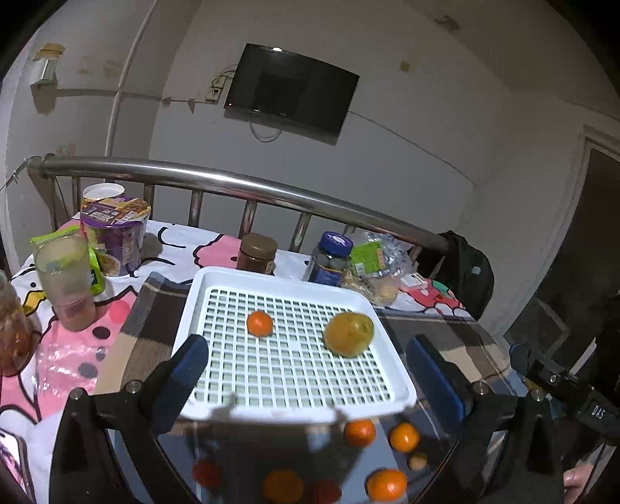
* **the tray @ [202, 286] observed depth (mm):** 348
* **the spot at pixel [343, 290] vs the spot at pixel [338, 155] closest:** spot at pixel [343, 290]
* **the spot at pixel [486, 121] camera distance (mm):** 1405
